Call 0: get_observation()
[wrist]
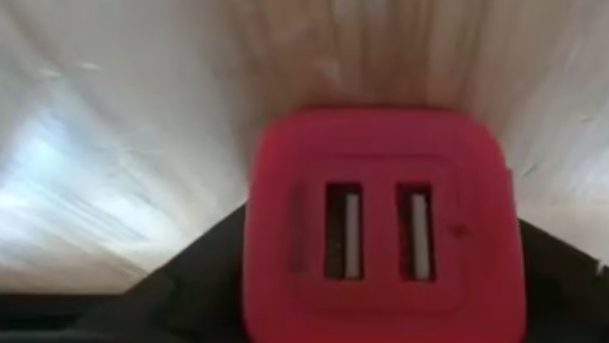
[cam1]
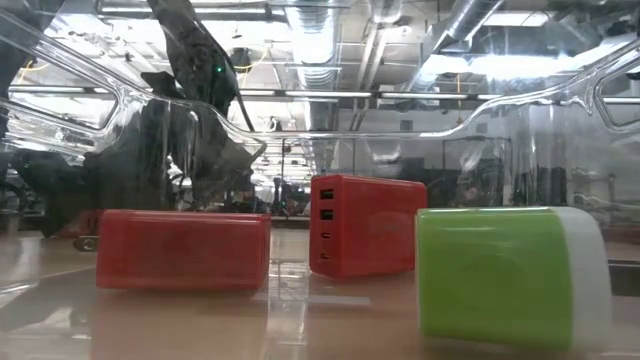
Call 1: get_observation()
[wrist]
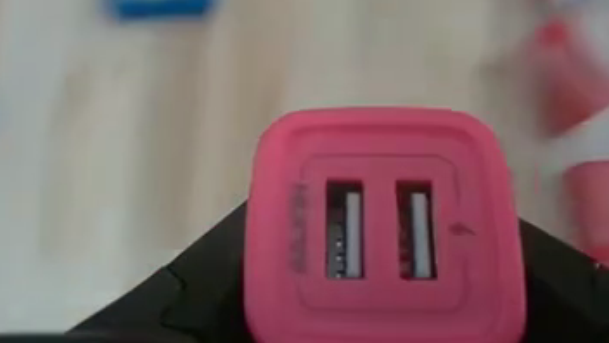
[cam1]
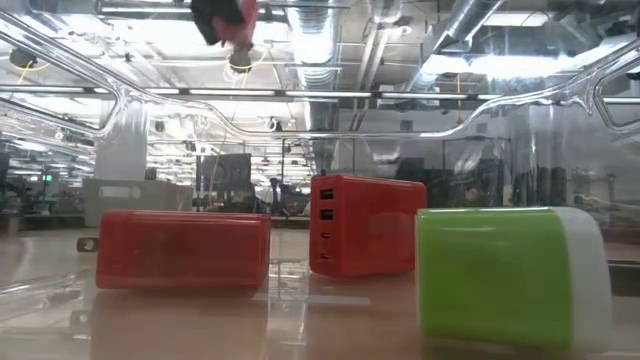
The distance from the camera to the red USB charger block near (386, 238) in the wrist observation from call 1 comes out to 7.0 centimetres.
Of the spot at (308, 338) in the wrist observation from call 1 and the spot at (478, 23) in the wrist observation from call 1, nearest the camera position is the spot at (308, 338) in the wrist observation from call 1.
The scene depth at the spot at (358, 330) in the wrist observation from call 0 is 6.5 centimetres.
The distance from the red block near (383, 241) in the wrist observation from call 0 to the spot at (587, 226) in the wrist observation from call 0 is 7.1 centimetres.
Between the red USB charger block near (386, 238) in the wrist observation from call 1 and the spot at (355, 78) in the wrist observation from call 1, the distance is 26.9 centimetres.
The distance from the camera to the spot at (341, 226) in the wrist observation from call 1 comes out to 7.2 centimetres.
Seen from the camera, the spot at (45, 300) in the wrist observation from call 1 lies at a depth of 29.5 centimetres.
